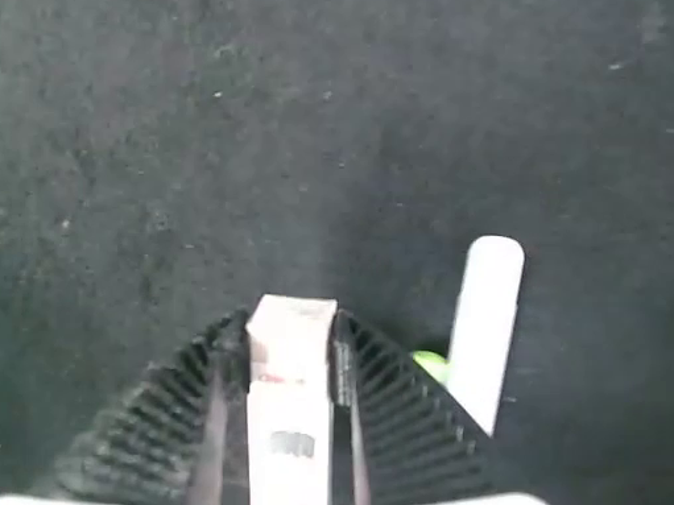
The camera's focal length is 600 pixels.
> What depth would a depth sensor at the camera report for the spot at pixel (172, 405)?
9.7 centimetres.
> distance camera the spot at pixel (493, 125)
14.8 centimetres.
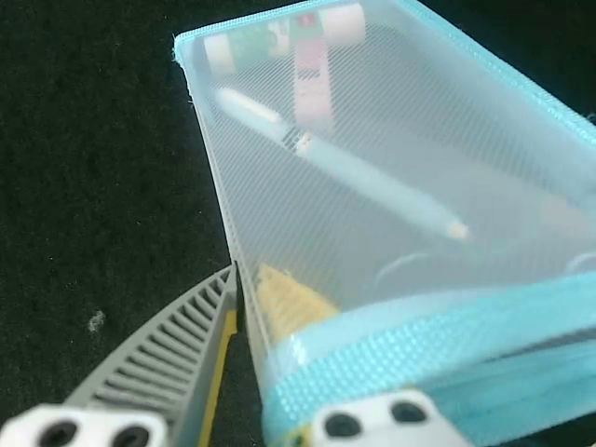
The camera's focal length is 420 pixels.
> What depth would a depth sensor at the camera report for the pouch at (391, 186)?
18.3 centimetres.
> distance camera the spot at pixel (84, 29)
33.0 centimetres.
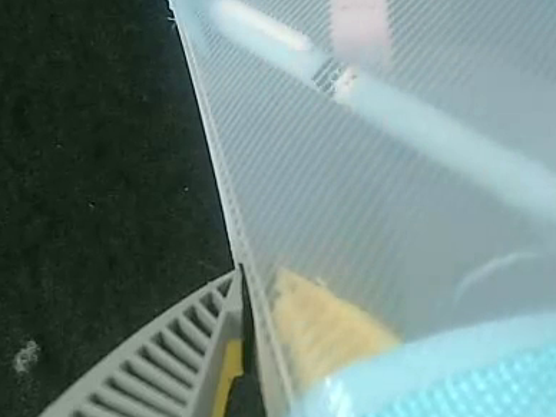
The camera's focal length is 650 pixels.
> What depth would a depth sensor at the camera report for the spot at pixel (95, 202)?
31.6 centimetres.
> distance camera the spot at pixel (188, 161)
31.4 centimetres.
